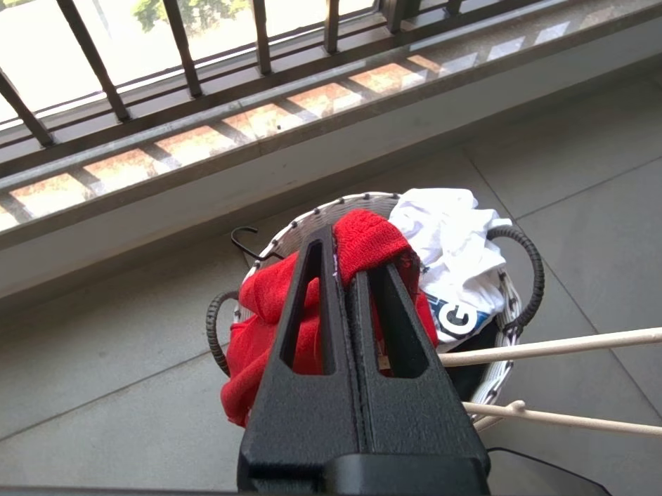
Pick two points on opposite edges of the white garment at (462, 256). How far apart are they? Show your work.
Real size ≈ 19.6 cm
Edge pixels: (437, 188), (488, 323)
Size in pixels = √((488 − 437)² + (323 − 188)²) = 144 px
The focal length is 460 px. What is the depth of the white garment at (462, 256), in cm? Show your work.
Depth = focal length × real size / size in pixels = 460 × 19.6 / 144 = 62.6 cm
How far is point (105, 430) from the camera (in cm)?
86.0
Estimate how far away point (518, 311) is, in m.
0.58
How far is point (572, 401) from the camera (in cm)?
86.6
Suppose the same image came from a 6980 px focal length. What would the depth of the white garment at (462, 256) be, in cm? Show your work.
Depth = focal length × real size / size in pixels = 6980 × 19.6 / 144 = 950.1 cm
